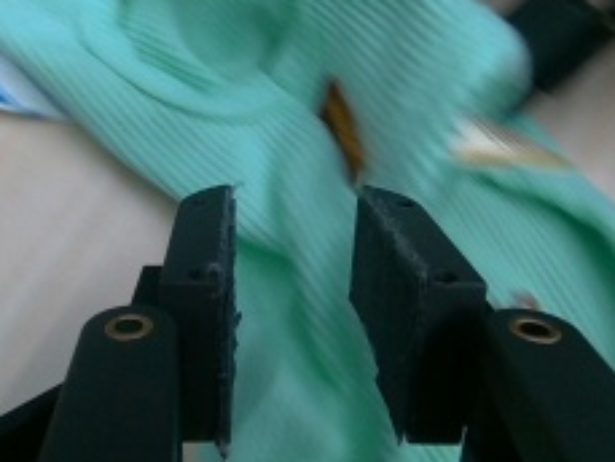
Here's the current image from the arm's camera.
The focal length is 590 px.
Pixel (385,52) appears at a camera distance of 13.4 centimetres.
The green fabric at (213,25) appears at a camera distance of 16.4 centimetres.
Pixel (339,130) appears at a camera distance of 14.9 centimetres.
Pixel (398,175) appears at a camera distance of 12.7 centimetres.
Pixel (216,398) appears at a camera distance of 7.6 centimetres.
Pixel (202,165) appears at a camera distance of 14.3 centimetres.
